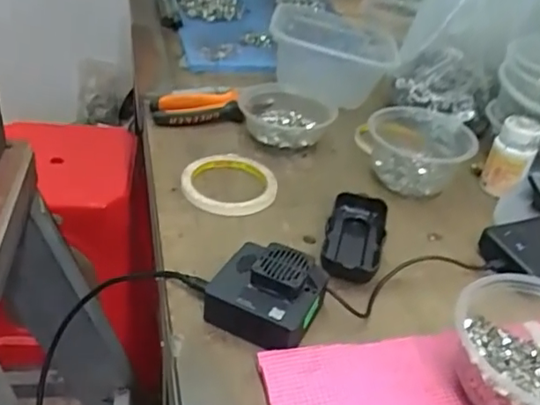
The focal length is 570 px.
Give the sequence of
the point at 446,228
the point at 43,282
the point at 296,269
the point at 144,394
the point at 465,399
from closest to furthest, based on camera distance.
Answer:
the point at 465,399
the point at 296,269
the point at 446,228
the point at 43,282
the point at 144,394

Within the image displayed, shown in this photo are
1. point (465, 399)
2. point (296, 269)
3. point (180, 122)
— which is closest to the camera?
point (465, 399)

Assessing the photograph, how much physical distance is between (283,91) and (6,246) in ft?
1.193

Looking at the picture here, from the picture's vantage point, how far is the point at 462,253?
1.853ft

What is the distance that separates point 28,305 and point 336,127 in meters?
0.471

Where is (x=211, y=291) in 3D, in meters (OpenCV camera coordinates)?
(-0.044, 0.068, 0.438)

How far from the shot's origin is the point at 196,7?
3.246 ft

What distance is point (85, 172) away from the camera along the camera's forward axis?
1089 mm

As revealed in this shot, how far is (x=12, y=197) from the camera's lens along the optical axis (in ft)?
1.997

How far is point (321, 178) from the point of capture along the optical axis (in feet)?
2.010

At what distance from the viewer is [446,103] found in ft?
2.344

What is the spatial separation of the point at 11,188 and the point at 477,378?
487mm

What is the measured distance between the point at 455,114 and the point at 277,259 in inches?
14.91

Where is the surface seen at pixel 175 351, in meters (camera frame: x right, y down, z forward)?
(-0.069, 0.110, 0.422)

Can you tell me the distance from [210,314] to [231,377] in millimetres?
57

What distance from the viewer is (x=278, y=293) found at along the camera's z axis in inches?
16.98

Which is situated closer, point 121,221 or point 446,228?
point 446,228

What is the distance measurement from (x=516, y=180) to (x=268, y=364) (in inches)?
14.33

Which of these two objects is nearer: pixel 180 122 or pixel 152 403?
pixel 180 122

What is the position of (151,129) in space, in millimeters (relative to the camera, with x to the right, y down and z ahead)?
(-135, -83, 658)

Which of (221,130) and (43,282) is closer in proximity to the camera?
(221,130)

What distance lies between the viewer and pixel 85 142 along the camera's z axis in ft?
3.510

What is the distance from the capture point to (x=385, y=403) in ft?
1.277
